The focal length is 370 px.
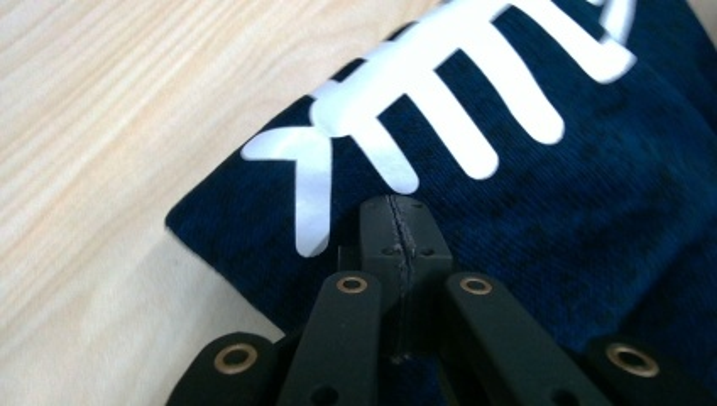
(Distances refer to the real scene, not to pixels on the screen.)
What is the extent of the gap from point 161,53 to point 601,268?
0.18 m

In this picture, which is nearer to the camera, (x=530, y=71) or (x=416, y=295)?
(x=416, y=295)

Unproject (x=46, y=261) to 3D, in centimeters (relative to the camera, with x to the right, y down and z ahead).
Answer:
(-10.6, 2.0, 12.3)

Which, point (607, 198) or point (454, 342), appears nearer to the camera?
point (454, 342)

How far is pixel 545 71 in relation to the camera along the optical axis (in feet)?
0.42

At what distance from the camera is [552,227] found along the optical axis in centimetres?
11.3

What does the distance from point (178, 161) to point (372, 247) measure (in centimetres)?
9.4

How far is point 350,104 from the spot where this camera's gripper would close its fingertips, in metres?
0.04

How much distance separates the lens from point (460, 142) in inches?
4.69

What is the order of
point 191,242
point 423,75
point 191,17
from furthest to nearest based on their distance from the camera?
point 191,17
point 423,75
point 191,242

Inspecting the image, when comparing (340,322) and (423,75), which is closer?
(340,322)

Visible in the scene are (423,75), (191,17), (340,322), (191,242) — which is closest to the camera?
(340,322)

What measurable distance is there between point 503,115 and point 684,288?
0.07 m

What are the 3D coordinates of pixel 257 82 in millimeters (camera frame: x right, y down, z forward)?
(-42, -51, 153)

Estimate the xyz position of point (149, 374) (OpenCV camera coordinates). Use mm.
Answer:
(-67, 55, 116)

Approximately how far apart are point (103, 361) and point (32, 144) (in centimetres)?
8.5

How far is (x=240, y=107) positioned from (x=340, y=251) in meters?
0.08

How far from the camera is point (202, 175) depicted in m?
0.14

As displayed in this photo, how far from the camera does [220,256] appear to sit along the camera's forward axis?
3.96 inches

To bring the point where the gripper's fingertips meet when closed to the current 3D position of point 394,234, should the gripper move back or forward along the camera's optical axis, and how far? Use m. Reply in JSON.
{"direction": "back", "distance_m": 0.025}

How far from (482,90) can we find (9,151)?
0.565 feet

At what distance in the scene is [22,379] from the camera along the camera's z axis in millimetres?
112

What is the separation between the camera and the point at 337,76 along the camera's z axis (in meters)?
0.14

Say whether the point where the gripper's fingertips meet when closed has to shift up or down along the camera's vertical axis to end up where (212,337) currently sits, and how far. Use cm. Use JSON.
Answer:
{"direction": "down", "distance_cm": 3.7}

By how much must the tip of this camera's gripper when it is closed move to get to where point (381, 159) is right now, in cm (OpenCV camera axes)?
(-0.2, -2.1, 0.3)

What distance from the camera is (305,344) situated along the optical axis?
56 millimetres

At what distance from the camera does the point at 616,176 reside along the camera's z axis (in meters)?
0.12
